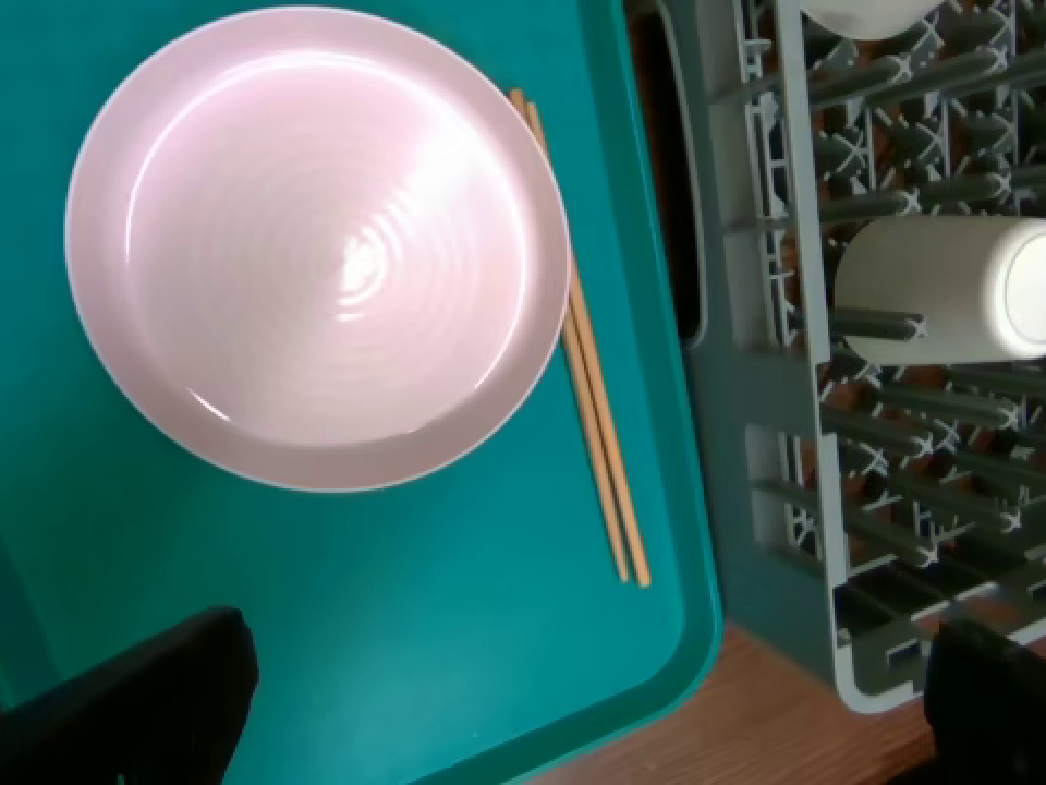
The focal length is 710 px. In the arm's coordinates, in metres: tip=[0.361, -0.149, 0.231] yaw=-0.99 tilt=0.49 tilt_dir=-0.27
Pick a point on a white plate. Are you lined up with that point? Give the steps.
White plate: pixel (321, 249)
Going straight down, the gripper lands at: (395, 401)
Error right in the image ≈ -0.028 m
Error up in the image ≈ 0.064 m
Image right, in the arm's axes = (cos(yaw), sin(yaw)) = (cos(-0.99), sin(-0.99)) = (0.549, -0.836)
Image up, in the arm's axes = (-sin(yaw), cos(yaw)) = (0.836, 0.549)
Move = error right × image right + error up × image up = -0.028 × (0.549, -0.836) + 0.064 × (0.836, 0.549) = (0.038, 0.059) m
Target = tip + move = (0.361, -0.149) + (0.038, 0.059) = (0.399, -0.090) m
Distance to move = √(0.038² + 0.059²) = 0.070 m
Lined up (within 0.02 m)? 0.070 ≥ 0.02, so no
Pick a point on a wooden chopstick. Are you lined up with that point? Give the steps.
Wooden chopstick: pixel (582, 356)
Going straight down, the gripper lands at: (395, 401)
Error right in the image ≈ 0.087 m
Error up in the image ≈ 0.017 m
Image right, in the arm's axes = (cos(yaw), sin(yaw)) = (cos(-0.99), sin(-0.99)) = (0.549, -0.836)
Image up, in the arm's axes = (-sin(yaw), cos(yaw)) = (0.836, 0.549)
Move = error right × image right + error up × image up = 0.087 × (0.549, -0.836) + 0.017 × (0.836, 0.549) = (0.062, -0.063) m
Target = tip + move = (0.361, -0.149) + (0.062, -0.063) = (0.423, -0.212) m
Distance to move = √(0.062² + (-0.063)²) = 0.088 m
Lined up (within 0.02 m)? 0.088 ≥ 0.02, so no
